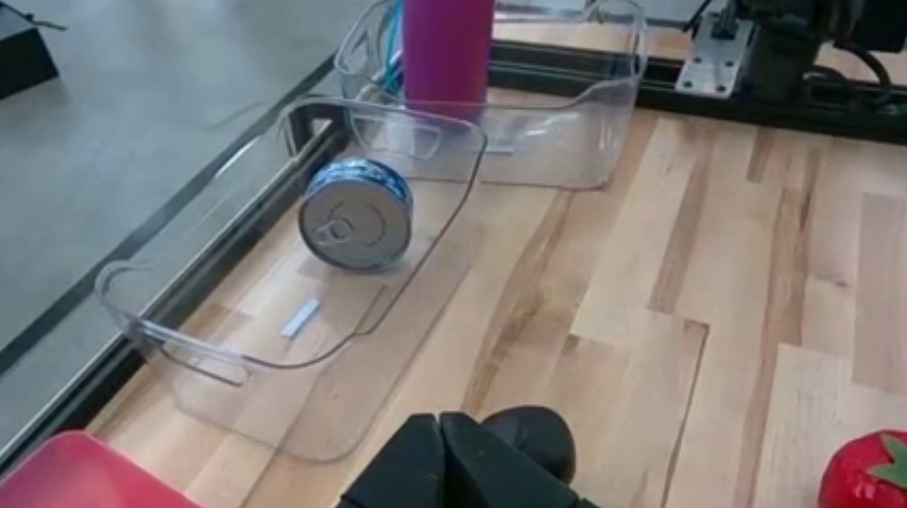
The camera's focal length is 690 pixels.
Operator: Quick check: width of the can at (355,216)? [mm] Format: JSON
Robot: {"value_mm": 84}
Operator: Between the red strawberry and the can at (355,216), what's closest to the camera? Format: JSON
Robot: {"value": "red strawberry"}
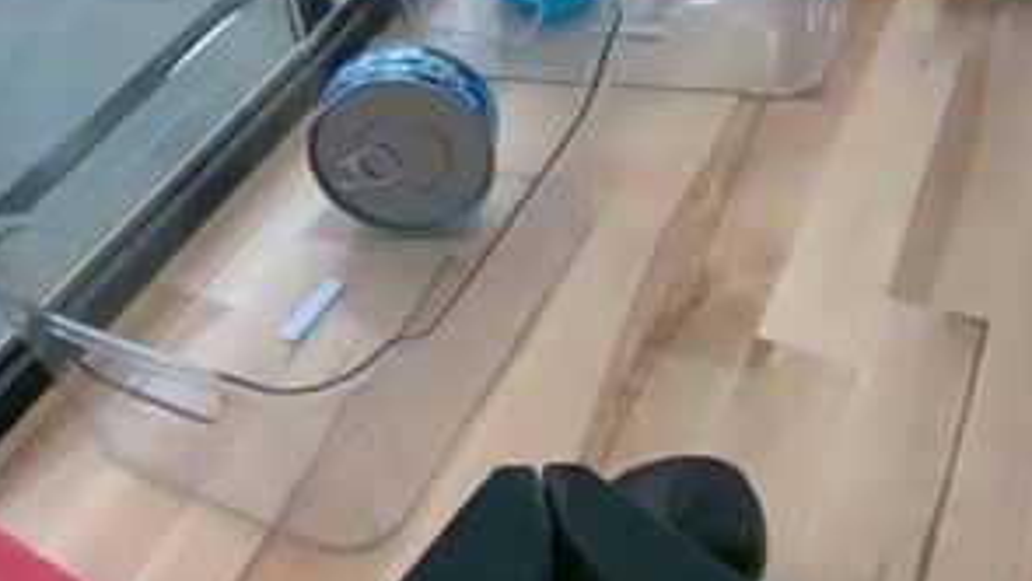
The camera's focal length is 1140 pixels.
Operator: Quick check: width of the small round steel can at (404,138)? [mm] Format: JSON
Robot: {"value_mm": 84}
